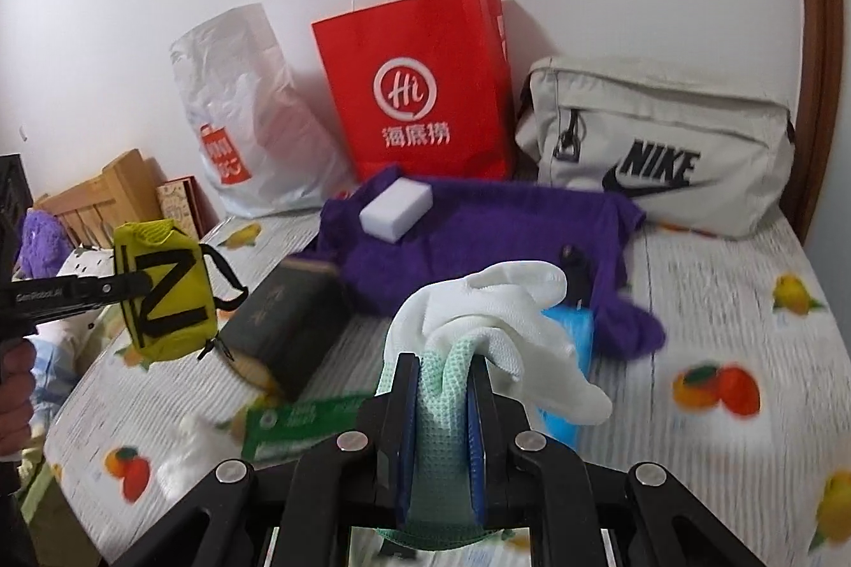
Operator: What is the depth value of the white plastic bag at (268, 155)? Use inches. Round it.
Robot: 19 in or so.
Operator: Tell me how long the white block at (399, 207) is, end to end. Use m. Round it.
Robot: I'd guess 0.09 m.
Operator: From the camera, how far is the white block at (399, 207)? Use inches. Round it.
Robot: About 18 in from the camera.
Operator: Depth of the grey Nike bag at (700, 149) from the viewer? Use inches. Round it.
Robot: Looks like 14 in.
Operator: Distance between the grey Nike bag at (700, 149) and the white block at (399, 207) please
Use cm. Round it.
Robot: 35 cm
